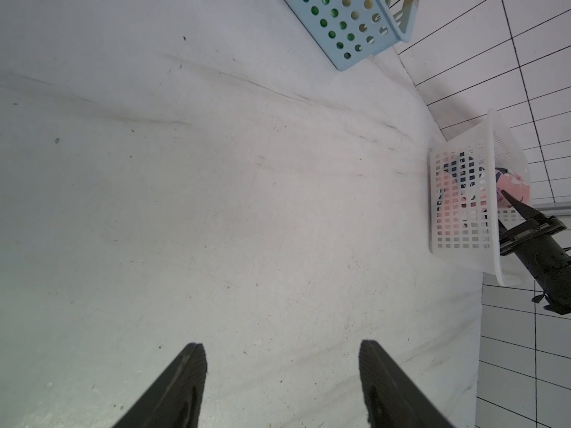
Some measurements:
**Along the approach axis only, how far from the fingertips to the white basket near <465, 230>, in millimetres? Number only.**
279

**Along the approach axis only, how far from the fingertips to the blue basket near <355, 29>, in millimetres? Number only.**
256

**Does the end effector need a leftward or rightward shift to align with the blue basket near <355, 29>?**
right

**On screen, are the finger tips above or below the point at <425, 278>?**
below

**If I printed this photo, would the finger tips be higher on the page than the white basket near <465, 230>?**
no

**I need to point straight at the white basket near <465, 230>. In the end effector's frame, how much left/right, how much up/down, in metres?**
right: 0.326, then down: 0.115

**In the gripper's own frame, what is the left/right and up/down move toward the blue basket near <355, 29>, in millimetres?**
right: 95, then up: 138

